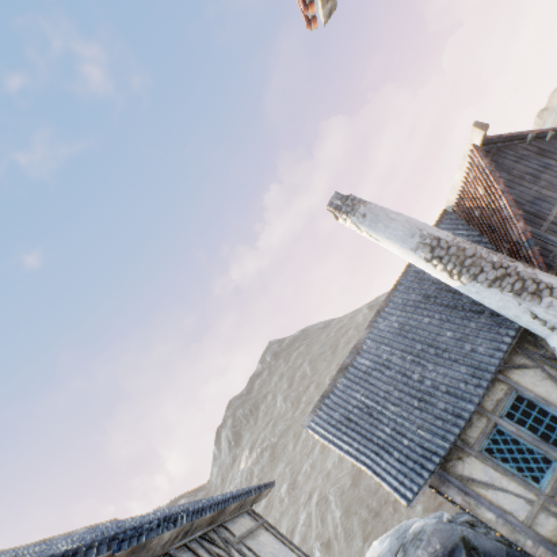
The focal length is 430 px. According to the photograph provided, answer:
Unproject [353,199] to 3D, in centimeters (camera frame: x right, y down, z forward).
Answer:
(176, -182, 1074)

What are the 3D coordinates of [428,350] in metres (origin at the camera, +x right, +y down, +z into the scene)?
(3.69, 1.84, 10.82)

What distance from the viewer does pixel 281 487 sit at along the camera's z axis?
214 ft

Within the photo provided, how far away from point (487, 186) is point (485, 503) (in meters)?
7.03

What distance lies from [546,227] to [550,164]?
1.59 m

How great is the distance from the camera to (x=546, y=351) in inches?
381

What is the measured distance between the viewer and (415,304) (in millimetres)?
12020

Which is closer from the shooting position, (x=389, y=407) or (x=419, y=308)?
(x=389, y=407)

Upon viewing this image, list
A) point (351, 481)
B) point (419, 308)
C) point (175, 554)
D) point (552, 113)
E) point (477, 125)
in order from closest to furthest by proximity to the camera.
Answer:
point (175, 554) → point (477, 125) → point (419, 308) → point (351, 481) → point (552, 113)

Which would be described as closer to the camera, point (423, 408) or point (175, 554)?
point (175, 554)

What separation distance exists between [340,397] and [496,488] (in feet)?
13.7

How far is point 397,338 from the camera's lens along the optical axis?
1167 centimetres

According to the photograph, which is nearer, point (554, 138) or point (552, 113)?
point (554, 138)

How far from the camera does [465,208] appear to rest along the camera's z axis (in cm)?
1231

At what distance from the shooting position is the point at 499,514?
8639 millimetres

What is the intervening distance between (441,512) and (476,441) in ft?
11.3

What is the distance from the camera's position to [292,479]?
64150mm

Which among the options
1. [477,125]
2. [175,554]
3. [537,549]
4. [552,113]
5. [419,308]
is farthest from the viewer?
[552,113]

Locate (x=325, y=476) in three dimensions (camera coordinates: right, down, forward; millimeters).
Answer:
(5979, 25667, 54115)

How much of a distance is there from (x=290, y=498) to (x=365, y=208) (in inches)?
2303

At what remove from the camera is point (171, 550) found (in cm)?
558

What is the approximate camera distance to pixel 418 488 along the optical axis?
866 centimetres

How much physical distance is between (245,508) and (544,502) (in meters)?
6.16
